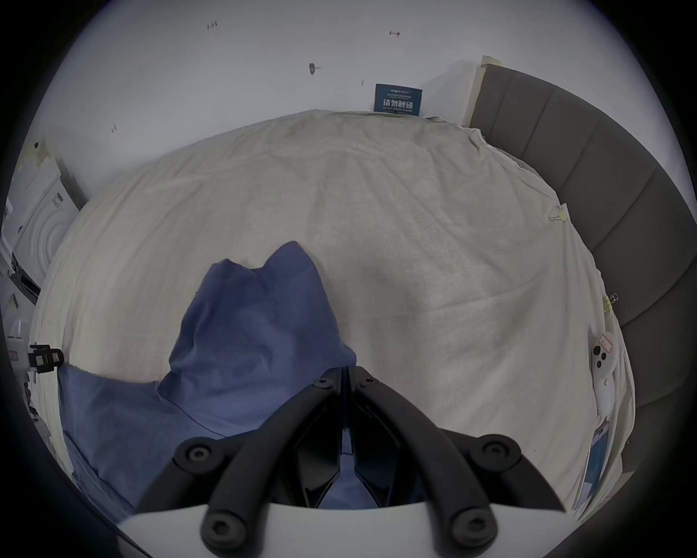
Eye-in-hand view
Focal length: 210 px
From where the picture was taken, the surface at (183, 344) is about 152 millimeters away.
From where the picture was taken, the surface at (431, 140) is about 393 millimeters away.
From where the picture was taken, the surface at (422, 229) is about 233 millimeters away.
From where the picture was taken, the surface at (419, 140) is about 390 millimeters away.
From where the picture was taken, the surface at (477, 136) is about 407 millimeters away.
